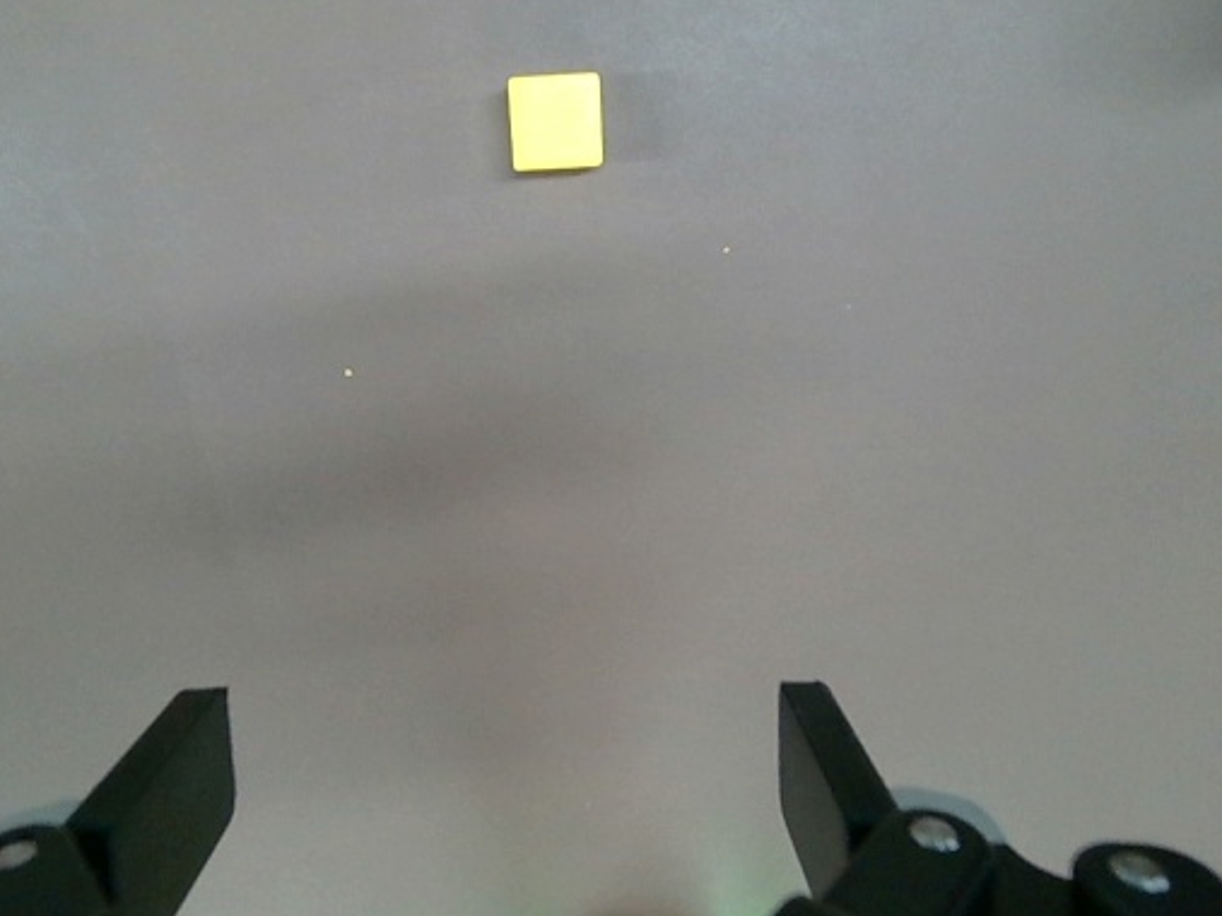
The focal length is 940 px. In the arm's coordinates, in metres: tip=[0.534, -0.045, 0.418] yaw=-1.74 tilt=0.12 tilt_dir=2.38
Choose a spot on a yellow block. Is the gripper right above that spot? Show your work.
Yellow block: at (553, 107)
Spot straight below the gripper: (589, 312)
Gap right in the picture ≈ -0.017 m
Gap up in the picture ≈ 0.119 m
Picture right, in the arm's axes = (cos(yaw), sin(yaw)) = (cos(-1.74), sin(-1.74)) = (-0.168, -0.986)
Picture up, in the arm's axes = (-sin(yaw), cos(yaw)) = (0.986, -0.168)
Move = gap right × picture right + gap up × picture up = -0.017 × (-0.168, -0.986) + 0.119 × (0.986, -0.168) = (0.120, -0.003) m
New position = tip + move = (0.534, -0.045) + (0.120, -0.003) = (0.654, -0.048) m
Length of the move = √(0.120² + (-0.003)²) = 0.120 m
Lined up (within 0.02 m)? 0.120 ≥ 0.02, so no
